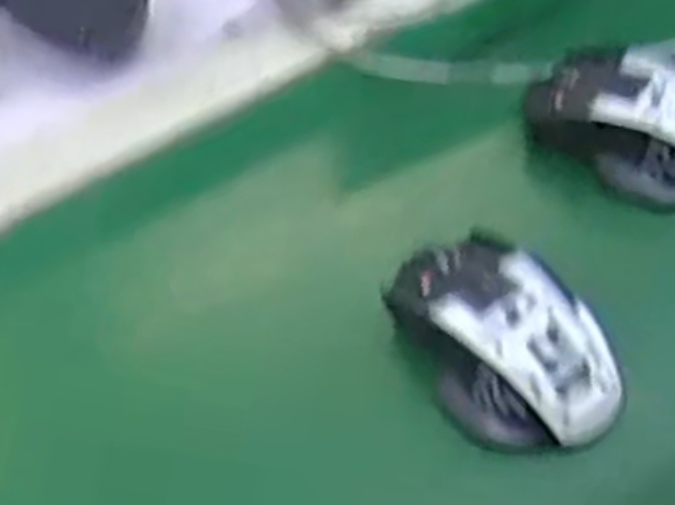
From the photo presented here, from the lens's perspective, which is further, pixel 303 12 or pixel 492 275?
pixel 303 12

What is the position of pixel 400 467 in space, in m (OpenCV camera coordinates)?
(0.037, 0.128, 0.704)

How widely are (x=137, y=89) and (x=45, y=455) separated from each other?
0.689 feet

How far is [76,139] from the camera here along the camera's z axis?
66.2 cm

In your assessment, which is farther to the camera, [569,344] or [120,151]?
[120,151]

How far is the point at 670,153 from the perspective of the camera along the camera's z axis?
563mm

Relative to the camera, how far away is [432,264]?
21.00 inches

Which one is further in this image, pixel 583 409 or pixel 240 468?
pixel 240 468

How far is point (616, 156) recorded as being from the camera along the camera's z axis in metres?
0.57

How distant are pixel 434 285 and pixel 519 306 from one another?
4.3cm

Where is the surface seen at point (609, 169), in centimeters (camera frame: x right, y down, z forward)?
(13.5, -4.1, 58.1)

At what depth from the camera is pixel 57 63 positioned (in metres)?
0.69

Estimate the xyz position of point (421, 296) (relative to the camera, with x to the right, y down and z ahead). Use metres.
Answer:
(0.038, 0.020, 0.531)

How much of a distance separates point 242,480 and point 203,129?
0.20m

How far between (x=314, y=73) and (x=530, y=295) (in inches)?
8.79

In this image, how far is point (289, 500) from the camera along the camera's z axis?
0.70 meters

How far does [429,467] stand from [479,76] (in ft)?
0.77

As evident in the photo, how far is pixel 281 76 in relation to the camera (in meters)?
0.67

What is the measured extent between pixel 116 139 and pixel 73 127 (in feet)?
0.08

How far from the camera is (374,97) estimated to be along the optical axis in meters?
0.66

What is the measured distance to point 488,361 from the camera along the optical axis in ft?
1.61
